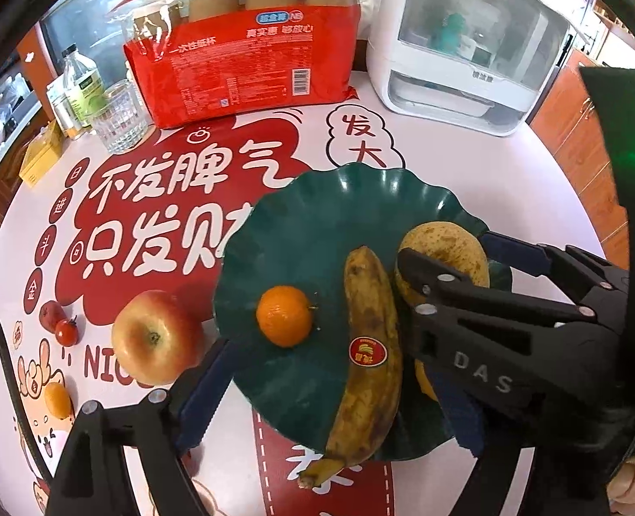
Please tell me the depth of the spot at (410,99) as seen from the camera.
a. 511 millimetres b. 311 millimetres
b
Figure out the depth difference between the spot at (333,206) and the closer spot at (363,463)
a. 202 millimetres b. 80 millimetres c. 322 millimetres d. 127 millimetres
b
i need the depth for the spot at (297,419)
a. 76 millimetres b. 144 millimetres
b
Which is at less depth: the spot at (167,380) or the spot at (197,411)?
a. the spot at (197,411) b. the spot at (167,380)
a
